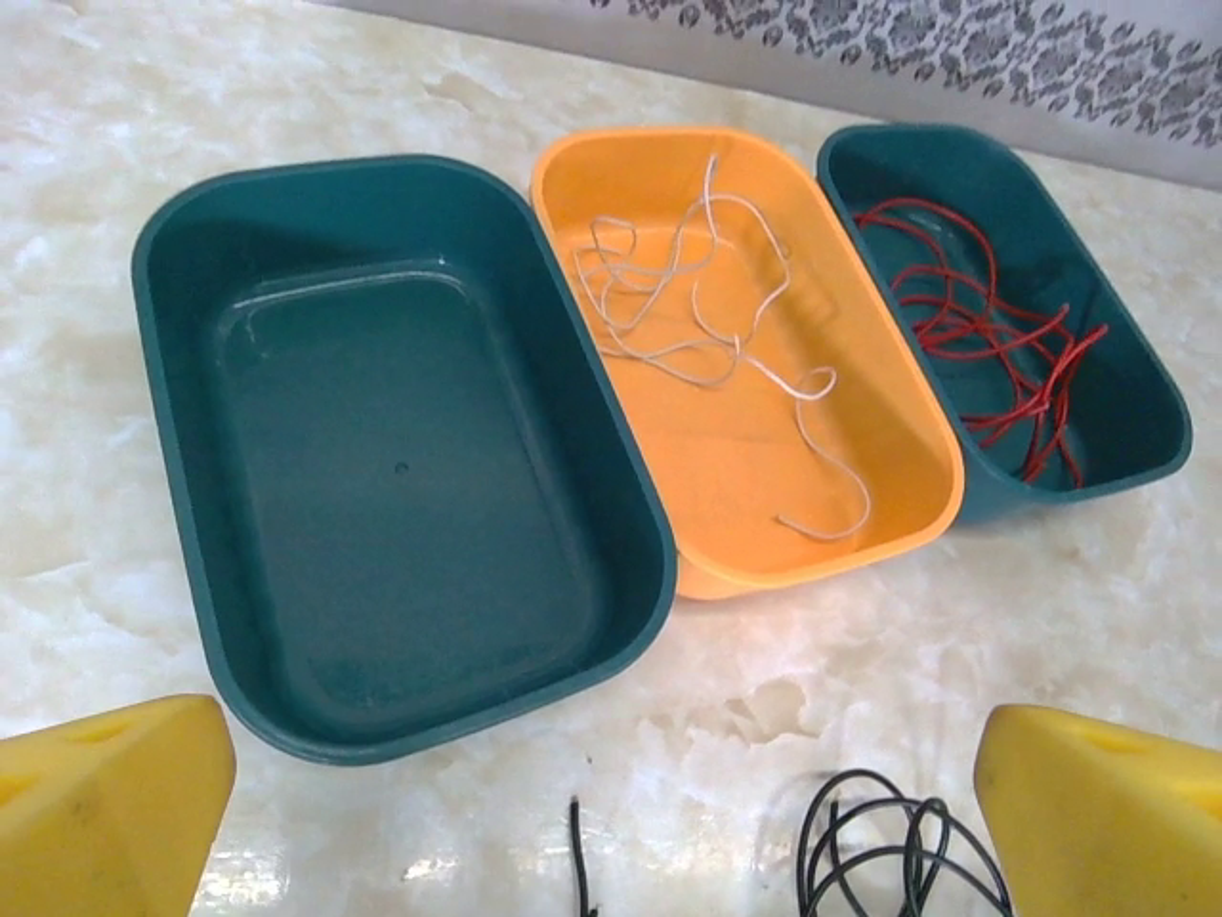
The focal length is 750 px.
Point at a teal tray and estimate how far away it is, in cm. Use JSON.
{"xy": [430, 549], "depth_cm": 32.6}
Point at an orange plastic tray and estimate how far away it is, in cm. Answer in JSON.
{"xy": [732, 463], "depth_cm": 38.7}
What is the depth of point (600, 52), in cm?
50.3
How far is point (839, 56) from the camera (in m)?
0.52
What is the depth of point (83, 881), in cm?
7.0
